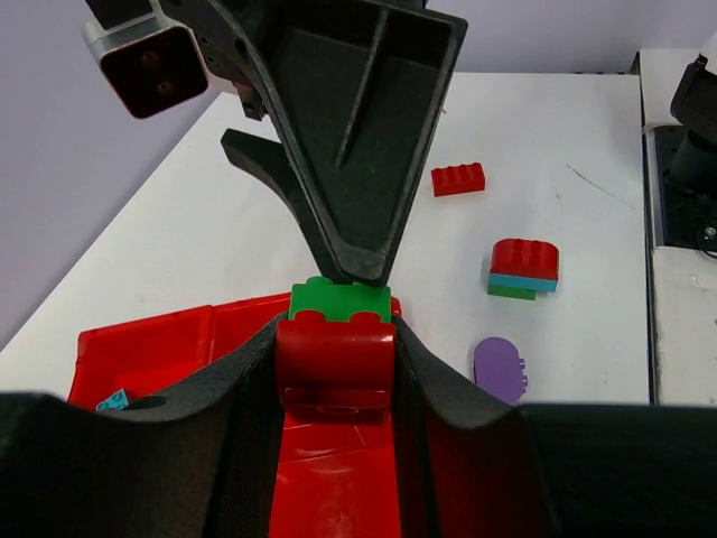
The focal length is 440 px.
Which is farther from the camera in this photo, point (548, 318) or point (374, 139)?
point (548, 318)

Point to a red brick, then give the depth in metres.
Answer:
(336, 356), 0.116 metres

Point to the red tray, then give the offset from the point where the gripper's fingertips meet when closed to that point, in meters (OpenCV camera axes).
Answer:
[146,348], offset (-0.207, 0.059, 0.291)

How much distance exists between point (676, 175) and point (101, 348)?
24.88 inches

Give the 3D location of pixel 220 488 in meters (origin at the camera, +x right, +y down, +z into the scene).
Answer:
(-0.022, 0.036, 0.071)

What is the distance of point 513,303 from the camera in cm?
44.8

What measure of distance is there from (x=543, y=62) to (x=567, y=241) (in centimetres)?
37.3

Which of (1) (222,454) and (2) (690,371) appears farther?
(2) (690,371)

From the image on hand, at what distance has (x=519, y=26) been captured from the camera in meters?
0.662

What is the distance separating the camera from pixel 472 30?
2.253 feet

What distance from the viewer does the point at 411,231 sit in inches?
20.93

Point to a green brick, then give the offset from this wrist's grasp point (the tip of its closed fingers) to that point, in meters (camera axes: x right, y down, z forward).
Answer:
[342, 303], offset (0.001, -0.008, -0.014)

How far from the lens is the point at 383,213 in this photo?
122 mm

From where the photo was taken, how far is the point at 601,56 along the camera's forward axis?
66.2 centimetres

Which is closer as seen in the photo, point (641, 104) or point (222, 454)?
point (222, 454)

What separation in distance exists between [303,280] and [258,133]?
1.055 feet

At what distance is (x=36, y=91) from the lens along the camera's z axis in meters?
0.526

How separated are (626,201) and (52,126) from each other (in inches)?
27.78

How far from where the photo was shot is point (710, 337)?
0.385m

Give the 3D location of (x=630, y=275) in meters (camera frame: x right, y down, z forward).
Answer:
(0.278, 0.003, 0.442)
